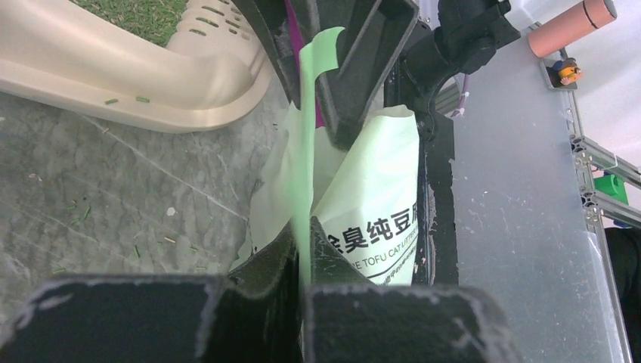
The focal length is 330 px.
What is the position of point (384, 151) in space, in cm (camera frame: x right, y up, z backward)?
(3.2, 1.6, -16.4)

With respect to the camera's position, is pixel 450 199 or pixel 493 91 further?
pixel 493 91

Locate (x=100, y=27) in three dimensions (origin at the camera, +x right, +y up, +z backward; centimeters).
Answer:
(-11.7, 8.3, -17.2)

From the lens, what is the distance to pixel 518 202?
1.720 ft

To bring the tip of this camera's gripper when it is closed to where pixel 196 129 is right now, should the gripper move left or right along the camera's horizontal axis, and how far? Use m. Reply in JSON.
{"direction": "left", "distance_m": 0.077}

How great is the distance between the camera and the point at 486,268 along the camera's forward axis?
444mm

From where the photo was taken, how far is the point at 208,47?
22.2 cm

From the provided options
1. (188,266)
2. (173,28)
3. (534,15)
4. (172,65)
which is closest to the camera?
(172,65)

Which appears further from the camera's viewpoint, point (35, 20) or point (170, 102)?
point (170, 102)

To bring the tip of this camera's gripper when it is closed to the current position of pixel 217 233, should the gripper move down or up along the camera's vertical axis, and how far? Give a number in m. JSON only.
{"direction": "down", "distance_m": 0.026}

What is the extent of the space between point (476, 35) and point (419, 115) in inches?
4.53

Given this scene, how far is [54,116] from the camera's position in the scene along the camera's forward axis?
246mm

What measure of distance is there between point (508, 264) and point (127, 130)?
1.659 ft

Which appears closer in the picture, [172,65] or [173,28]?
[172,65]

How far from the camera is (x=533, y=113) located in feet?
2.06

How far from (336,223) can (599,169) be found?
0.83 meters

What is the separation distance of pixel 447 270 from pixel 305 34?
13.83 inches

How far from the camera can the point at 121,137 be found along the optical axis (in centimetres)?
26.5

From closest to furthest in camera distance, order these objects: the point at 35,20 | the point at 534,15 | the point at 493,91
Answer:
the point at 35,20, the point at 534,15, the point at 493,91

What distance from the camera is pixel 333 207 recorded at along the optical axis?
163 mm

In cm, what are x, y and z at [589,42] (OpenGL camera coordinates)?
(90.6, 47.3, -108.5)

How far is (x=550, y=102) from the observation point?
0.68 metres

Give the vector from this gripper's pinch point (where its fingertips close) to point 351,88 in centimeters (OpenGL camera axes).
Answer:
(2.2, 6.5, -1.5)

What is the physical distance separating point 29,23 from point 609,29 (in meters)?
1.43

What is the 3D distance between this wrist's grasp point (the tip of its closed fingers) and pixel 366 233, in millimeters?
33

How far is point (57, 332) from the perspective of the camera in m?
0.03

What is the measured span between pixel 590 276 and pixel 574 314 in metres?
0.10
